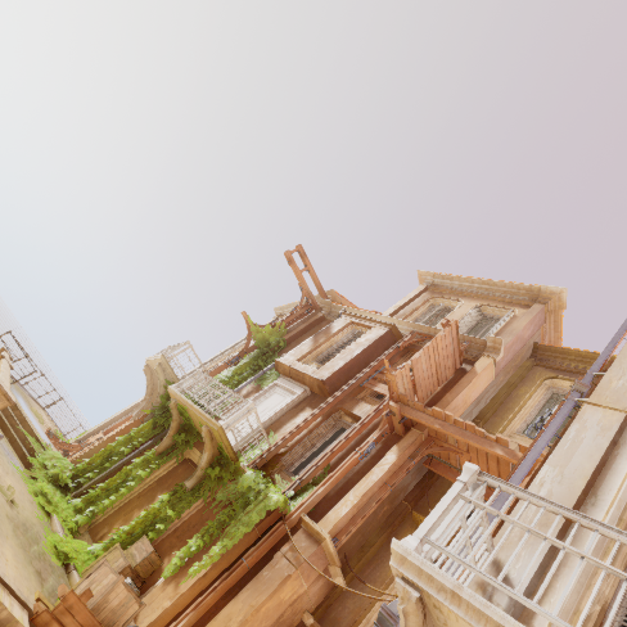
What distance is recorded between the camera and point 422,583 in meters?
3.14

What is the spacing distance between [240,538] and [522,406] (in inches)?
391

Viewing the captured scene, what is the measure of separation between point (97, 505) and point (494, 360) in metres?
13.0

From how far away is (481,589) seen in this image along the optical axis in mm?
4101

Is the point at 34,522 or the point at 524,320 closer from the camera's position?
the point at 34,522

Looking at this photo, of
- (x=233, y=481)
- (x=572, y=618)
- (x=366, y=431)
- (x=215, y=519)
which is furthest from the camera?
(x=366, y=431)

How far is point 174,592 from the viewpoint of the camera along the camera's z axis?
8.85 m

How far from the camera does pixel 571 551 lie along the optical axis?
3.05 metres

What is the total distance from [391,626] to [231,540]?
20.2ft

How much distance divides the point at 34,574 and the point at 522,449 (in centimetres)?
1002

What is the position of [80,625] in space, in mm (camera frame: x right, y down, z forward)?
(-3756, 5054, 6409)

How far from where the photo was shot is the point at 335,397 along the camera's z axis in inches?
532

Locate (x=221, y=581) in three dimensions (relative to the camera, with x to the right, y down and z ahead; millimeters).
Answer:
(-2031, 5985, 8852)

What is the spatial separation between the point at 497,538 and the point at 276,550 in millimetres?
6544

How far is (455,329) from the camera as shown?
13.1 m

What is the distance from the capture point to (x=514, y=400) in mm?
14027

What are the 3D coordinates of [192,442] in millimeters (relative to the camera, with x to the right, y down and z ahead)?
(-3914, 4239, 13122)

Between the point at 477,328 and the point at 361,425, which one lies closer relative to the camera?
the point at 361,425

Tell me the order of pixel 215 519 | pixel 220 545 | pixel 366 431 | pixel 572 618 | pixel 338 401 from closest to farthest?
1. pixel 572 618
2. pixel 220 545
3. pixel 215 519
4. pixel 366 431
5. pixel 338 401

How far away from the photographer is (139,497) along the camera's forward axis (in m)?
12.2

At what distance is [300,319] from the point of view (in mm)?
19492

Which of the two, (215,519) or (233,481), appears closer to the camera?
(215,519)

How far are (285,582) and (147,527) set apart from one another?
4380 millimetres
